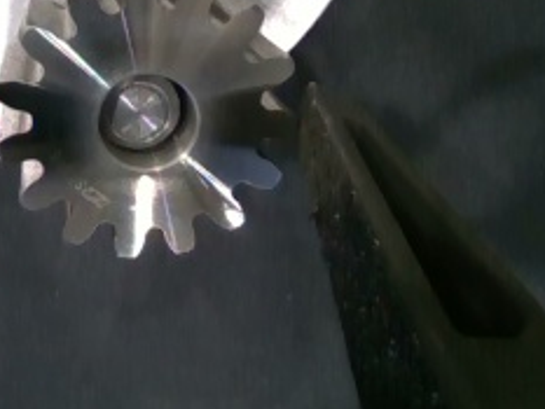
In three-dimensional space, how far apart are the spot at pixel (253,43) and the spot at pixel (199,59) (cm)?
1.2 centimeters.
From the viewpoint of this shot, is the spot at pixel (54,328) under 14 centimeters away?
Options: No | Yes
No
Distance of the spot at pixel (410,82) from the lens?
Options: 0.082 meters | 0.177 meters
0.177 meters
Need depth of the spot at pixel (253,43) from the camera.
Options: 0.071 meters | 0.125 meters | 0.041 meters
0.125 meters
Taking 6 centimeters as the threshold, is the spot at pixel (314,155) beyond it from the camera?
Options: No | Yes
Yes
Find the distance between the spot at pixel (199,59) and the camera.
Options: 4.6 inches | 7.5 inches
4.6 inches
